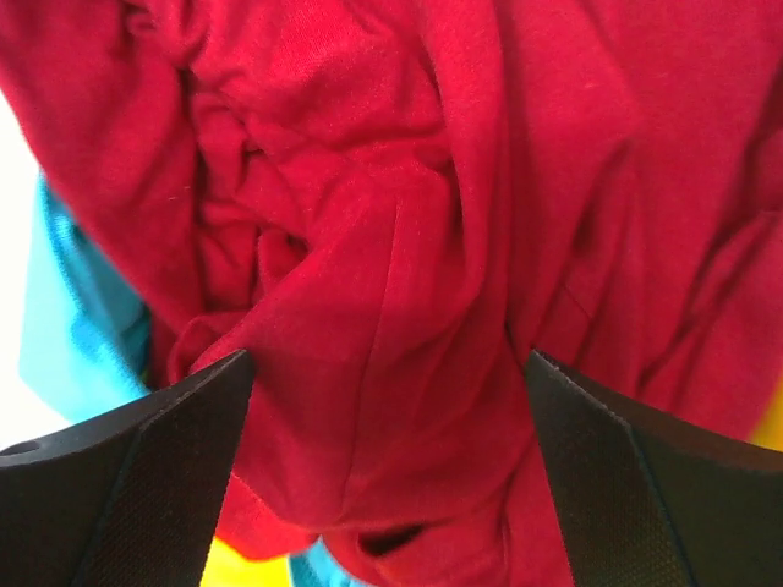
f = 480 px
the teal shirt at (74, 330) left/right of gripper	Left
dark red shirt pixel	(392, 281)
